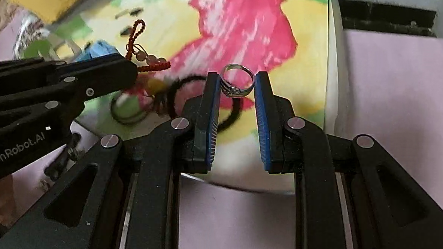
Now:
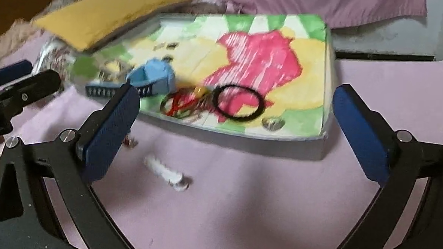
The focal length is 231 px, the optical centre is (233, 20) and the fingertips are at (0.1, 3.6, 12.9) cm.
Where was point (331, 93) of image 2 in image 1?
[337, 89]
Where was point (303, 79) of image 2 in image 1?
[298, 62]
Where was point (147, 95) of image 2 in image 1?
[93, 95]
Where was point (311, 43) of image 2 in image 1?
[309, 6]
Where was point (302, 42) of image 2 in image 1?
[297, 4]
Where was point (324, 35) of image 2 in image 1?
out of view
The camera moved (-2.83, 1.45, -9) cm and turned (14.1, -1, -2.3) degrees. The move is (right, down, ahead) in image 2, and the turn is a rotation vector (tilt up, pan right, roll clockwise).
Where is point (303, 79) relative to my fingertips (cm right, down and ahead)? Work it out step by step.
Same point in image 1: (298, 62)
Lens distortion: small
Without the rotation = (298, 62) rotated by (-14.1, 1, 2.3) degrees = (305, 128)
Disparity in y = 128 - 79 = 49 px
Pixels from centre = 128 - 20 = 108 px
Depth = (focal length * move down - pixels from centre * move ahead) / disparity = (231 * 1.45 - 108 * (-9)) / 49 = (334.95 - (-972)) / 49 = 1306.95 / 49 = 26.7 cm
Right of the camera ~ 8.5 cm
Down from the camera ~ 7.2 cm
From the fingertips = (right, down, depth) - fingertips = (8.5, 7.2, 26.7) - (0.1, 3.6, 12.9) = (8.4, 3.6, 13.8) cm
Would closing now pinch that exact spot? no
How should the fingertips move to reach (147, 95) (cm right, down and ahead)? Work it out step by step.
Same point in image 1: (93, 95)
Lens distortion: too large to triangulate
Depth by eye ~ 23.3 cm
Right of the camera ~ -9.5 cm
Down from the camera ~ 8.2 cm
From the fingertips = (right, down, depth) - fingertips = (-9.5, 8.2, 23.3) - (0.1, 3.6, 12.9) = (-9.6, 4.6, 10.4) cm
Would closing now pinch that exact spot? no
